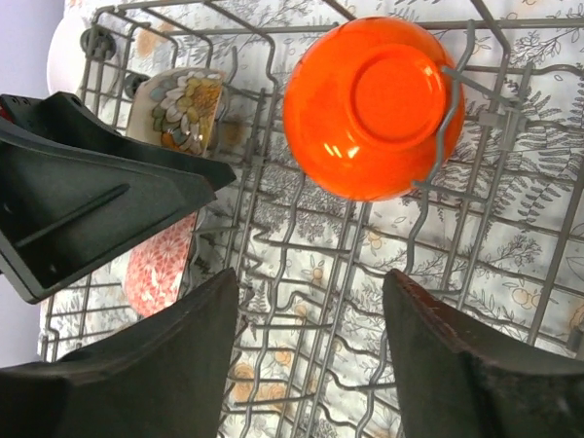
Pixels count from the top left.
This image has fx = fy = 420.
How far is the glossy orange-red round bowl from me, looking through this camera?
212 mm.
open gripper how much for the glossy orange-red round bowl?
89 mm.
